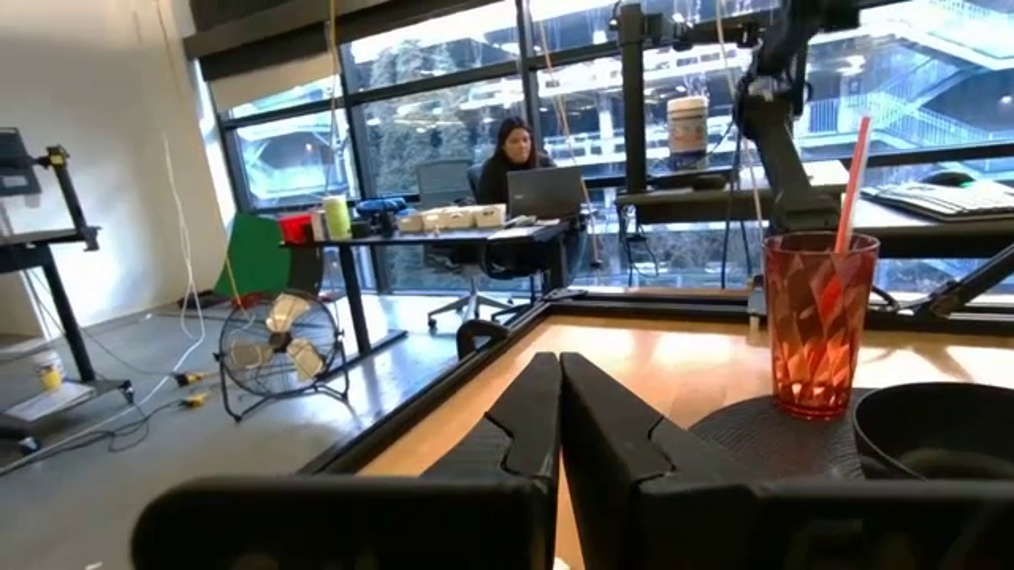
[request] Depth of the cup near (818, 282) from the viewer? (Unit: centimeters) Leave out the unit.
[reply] 43.9
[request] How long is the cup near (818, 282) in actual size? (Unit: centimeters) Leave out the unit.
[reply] 17.9
